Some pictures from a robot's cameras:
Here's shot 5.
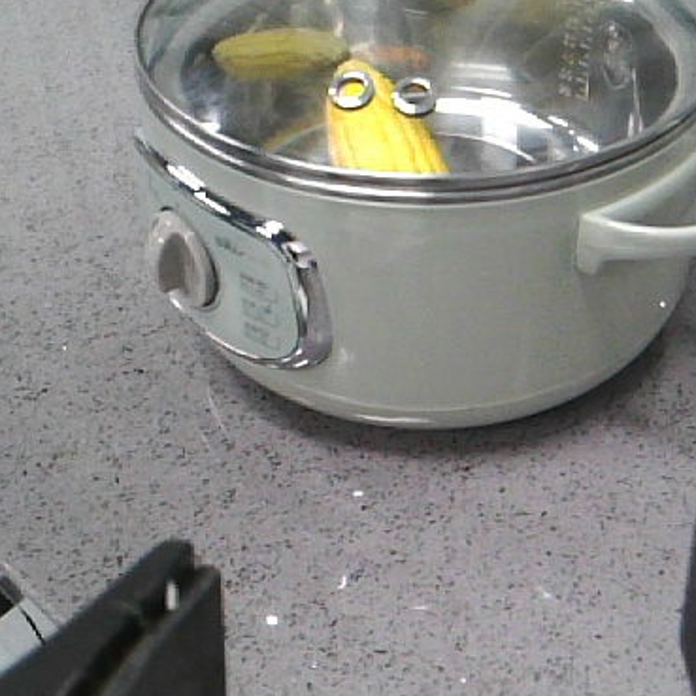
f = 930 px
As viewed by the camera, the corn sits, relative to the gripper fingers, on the left.
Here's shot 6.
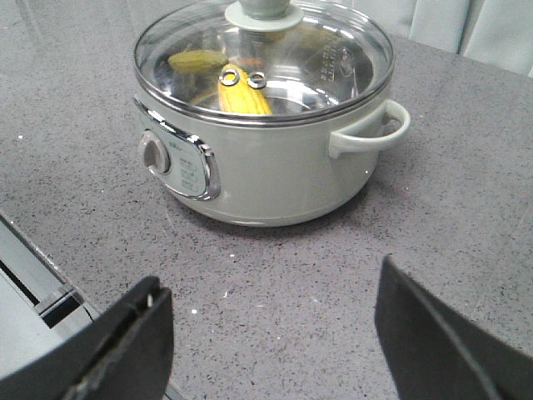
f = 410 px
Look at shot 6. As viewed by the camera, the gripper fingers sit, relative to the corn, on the right.
